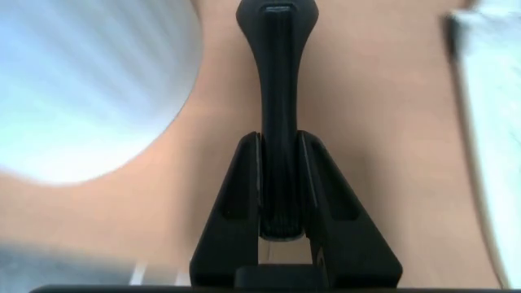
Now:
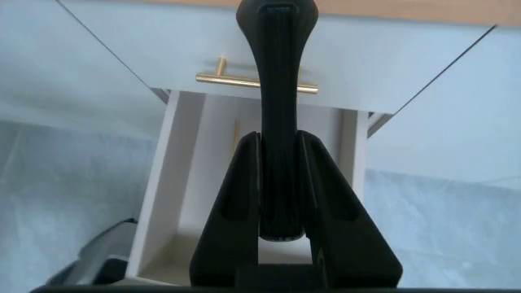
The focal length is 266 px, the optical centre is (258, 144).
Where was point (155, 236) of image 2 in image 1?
out of view
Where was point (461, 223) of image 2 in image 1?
out of view
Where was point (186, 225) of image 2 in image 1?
out of view
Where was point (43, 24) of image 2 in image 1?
out of view
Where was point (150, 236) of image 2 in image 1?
out of view
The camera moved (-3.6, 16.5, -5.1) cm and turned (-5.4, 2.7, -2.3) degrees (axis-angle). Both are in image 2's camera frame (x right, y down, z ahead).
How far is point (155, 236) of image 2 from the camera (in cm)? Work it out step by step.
Match in image 1: out of view, so can't triangulate
Estimated depth: about 46.7 cm
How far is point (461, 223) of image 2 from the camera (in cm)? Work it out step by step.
Match in image 1: out of view, so can't triangulate
Estimated depth: about 88.9 cm
